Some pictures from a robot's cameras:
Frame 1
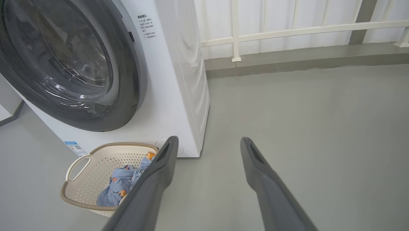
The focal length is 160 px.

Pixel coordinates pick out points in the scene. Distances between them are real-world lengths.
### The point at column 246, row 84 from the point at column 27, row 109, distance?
Roughly 2.001 m

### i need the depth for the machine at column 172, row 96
Roughly 0.452 m

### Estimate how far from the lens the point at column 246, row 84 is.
Roughly 1.048 m

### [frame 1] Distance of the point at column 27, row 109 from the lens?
Roughly 1.428 m

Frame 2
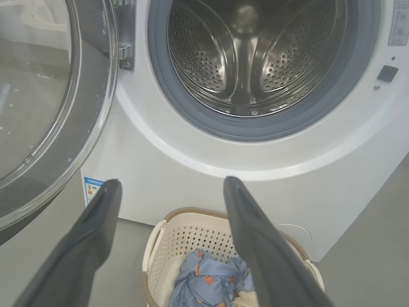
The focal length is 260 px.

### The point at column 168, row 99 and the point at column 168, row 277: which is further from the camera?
The point at column 168, row 277

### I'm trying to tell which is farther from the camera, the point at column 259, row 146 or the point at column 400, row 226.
The point at column 400, row 226

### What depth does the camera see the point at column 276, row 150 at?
Roughly 0.489 m

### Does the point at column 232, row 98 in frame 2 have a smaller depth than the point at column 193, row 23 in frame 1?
Yes

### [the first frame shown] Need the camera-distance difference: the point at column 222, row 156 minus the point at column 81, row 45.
Roughly 0.173 m

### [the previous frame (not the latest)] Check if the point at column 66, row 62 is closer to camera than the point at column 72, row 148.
Yes

